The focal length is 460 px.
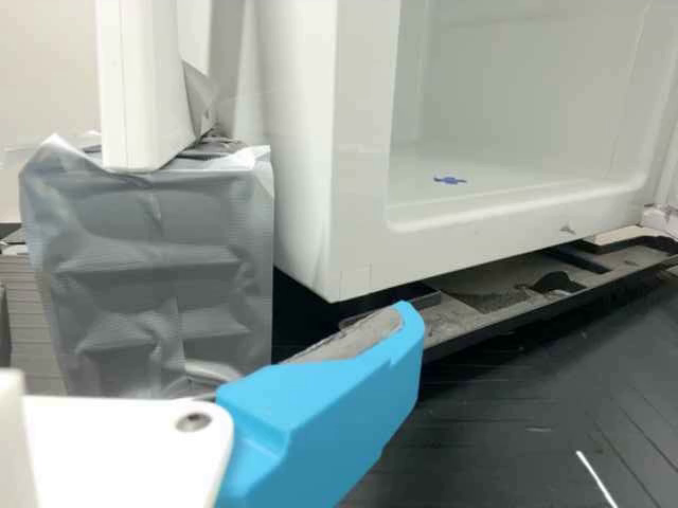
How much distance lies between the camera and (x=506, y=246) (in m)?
0.294

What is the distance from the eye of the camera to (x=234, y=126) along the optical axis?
276 mm

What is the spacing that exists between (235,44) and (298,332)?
0.167m

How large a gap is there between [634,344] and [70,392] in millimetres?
298

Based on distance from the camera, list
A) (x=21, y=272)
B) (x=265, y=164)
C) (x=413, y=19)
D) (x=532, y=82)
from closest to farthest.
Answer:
(x=265, y=164) → (x=21, y=272) → (x=532, y=82) → (x=413, y=19)

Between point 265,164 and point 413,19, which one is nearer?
point 265,164

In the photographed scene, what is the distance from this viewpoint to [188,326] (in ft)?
0.675

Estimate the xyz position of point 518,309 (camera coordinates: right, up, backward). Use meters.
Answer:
(0.096, -0.031, -0.255)

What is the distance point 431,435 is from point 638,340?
0.160 meters

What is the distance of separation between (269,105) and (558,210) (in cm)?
20.5

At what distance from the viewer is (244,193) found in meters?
0.189

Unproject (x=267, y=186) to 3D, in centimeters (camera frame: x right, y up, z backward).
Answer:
(-3.1, 2.8, -19.1)

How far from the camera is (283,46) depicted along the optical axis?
21.3 cm

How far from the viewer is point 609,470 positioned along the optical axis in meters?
0.186

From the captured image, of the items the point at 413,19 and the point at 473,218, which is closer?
the point at 473,218

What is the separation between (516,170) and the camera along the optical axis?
41.5 cm

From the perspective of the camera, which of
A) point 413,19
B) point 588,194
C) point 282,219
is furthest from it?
point 413,19

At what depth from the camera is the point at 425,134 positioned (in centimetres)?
54.8

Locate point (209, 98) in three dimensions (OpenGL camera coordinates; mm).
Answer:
(-72, 84, -250)

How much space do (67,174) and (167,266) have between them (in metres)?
0.050

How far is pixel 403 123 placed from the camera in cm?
54.6

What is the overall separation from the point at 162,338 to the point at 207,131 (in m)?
0.130

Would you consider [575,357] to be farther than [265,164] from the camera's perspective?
Yes
